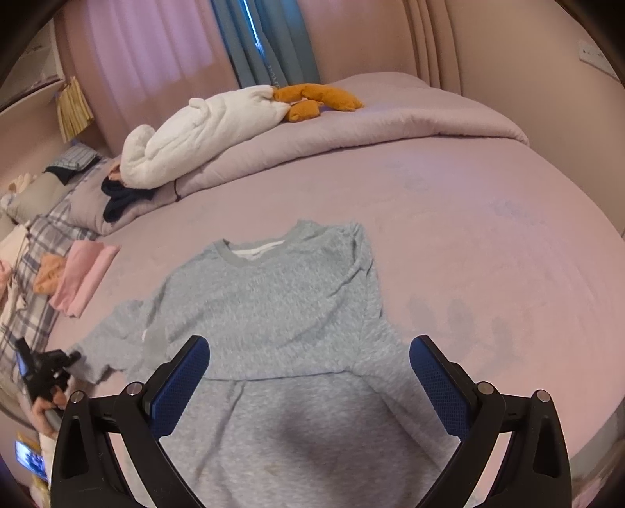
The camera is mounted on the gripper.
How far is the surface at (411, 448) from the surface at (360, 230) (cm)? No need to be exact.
About 27 cm.
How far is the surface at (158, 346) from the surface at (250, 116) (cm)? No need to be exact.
About 62 cm.
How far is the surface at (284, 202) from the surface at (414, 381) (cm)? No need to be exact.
About 38 cm.
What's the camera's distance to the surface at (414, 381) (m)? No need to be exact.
About 0.19 m.
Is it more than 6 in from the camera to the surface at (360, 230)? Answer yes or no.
Yes.
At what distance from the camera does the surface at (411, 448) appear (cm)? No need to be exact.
About 15 cm.
